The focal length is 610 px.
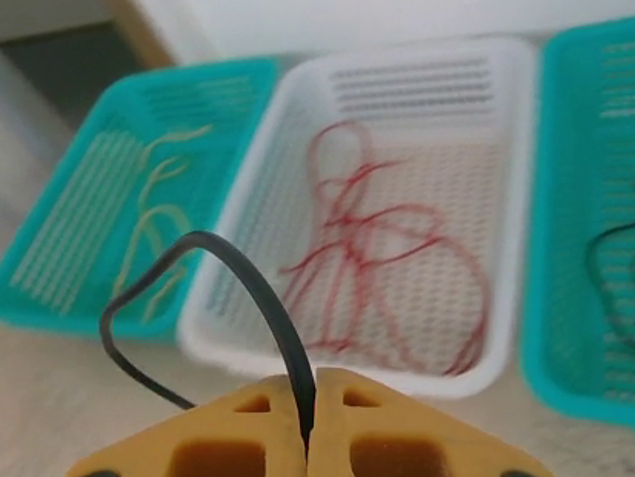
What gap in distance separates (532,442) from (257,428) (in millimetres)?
441

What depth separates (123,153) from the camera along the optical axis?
2.575ft

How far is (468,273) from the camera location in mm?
553

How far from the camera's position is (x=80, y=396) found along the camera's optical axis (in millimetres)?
645

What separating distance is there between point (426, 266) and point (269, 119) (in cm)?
21.9

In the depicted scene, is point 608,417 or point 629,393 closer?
point 608,417

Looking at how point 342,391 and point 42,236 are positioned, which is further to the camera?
point 42,236

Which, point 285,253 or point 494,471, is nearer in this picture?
point 494,471

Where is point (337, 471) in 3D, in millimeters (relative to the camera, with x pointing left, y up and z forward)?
(-2, -25, 67)

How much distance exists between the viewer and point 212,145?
78.6 centimetres

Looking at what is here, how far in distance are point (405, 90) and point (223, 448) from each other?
0.594m

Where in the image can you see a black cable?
(280, 333)

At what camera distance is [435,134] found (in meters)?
0.649

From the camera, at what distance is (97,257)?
0.738m

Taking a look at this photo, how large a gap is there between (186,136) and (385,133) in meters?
0.279

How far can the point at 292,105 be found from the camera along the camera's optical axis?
646 mm

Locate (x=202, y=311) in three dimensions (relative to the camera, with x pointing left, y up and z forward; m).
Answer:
(0.098, -0.061, 0.520)

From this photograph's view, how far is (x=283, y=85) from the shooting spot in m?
0.644
